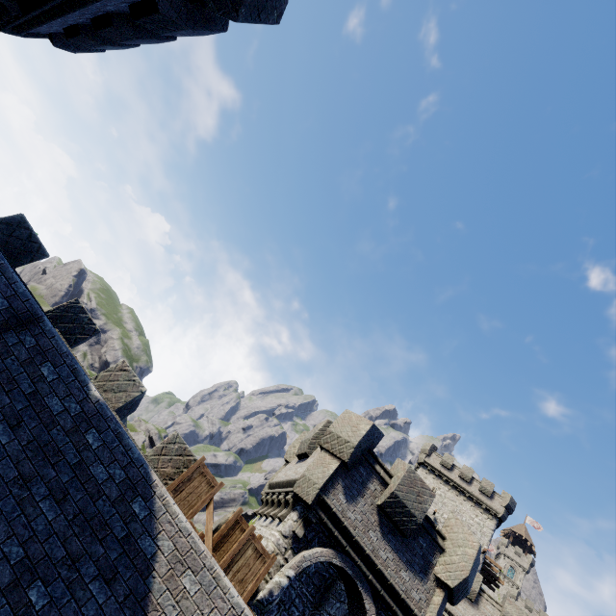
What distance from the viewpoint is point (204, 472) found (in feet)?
30.3

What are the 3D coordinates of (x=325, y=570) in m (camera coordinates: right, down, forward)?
(0.75, 11.08, 13.01)

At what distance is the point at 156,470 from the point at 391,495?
25.3ft

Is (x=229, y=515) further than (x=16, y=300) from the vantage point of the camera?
Yes

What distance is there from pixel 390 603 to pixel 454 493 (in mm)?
37141

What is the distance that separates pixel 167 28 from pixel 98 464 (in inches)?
381

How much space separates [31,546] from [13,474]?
1120mm

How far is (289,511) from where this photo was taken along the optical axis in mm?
10500

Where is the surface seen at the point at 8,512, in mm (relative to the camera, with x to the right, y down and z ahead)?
(-4650, 3172, 4777)

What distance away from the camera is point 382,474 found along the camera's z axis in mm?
11281

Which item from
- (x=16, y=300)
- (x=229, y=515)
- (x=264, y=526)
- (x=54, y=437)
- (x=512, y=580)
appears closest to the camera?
(x=54, y=437)

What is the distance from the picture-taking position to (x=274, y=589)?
8.82 m

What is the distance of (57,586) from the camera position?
15.0 ft

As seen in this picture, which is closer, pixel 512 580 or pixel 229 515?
pixel 229 515

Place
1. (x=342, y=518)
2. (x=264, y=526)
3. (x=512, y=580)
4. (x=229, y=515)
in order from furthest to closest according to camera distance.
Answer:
1. (x=512, y=580)
2. (x=264, y=526)
3. (x=342, y=518)
4. (x=229, y=515)

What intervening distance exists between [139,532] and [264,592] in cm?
584

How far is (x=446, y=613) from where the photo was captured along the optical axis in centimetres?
2206

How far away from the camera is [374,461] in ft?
37.8

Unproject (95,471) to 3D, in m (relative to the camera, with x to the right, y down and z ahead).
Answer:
(-3.70, 2.85, 5.38)

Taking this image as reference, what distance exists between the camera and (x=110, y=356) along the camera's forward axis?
246ft

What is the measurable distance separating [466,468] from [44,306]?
9120 cm

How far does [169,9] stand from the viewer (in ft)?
22.3

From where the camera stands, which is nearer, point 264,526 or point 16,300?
point 16,300
